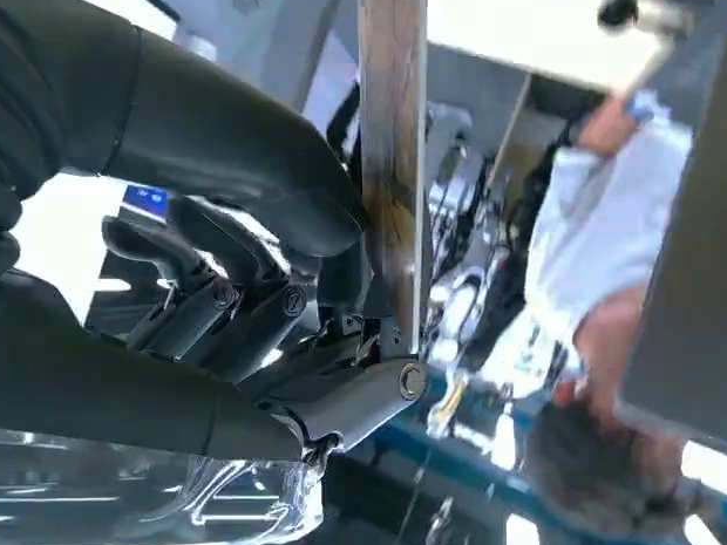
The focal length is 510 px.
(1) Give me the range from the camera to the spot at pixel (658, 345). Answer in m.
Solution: 0.206
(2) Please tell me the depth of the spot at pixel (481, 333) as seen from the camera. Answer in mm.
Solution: 1954
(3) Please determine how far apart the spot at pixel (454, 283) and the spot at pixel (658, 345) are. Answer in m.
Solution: 1.747
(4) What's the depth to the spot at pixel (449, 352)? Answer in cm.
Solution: 196.5
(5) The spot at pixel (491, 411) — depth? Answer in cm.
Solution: 201.2
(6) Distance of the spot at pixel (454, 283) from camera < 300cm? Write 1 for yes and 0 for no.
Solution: 1
